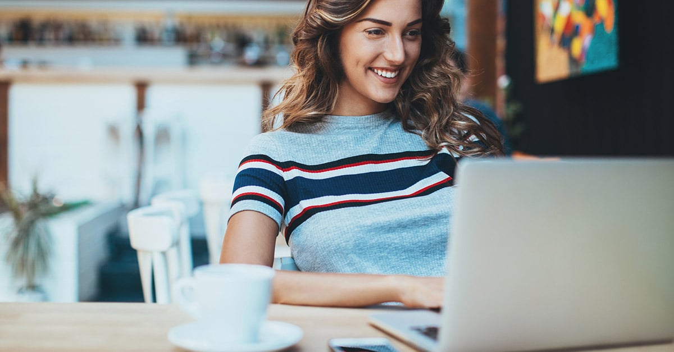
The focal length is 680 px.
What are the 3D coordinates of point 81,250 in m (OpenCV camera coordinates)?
(-1.35, 0.39, 3.59)

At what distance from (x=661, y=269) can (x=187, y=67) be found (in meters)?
6.57

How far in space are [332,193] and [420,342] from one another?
0.62 metres

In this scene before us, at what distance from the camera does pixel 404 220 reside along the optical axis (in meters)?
1.30

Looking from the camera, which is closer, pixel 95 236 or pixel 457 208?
pixel 457 208

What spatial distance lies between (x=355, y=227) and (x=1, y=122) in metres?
4.46

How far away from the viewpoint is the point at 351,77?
1.49 meters

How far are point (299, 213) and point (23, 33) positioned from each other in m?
7.05

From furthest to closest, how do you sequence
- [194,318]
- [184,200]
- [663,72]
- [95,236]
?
1. [95,236]
2. [663,72]
3. [184,200]
4. [194,318]

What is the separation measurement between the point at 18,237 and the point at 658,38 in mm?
3224

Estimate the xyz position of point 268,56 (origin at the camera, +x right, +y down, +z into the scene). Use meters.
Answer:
(-0.73, -1.26, 7.20)

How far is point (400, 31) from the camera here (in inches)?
55.8

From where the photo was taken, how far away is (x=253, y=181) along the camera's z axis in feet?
4.21

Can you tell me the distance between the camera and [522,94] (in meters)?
5.74

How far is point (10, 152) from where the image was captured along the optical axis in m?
4.99

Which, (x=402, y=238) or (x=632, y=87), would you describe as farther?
(x=632, y=87)

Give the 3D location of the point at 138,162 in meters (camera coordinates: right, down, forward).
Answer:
(-1.43, -0.10, 4.93)

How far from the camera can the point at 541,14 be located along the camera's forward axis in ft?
16.3

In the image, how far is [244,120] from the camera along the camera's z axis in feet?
16.7

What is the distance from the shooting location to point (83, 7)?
23.5 ft

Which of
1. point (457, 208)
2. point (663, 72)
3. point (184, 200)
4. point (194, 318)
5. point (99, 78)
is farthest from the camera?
point (99, 78)

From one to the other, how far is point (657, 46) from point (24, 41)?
6375mm

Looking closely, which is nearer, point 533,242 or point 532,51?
point 533,242
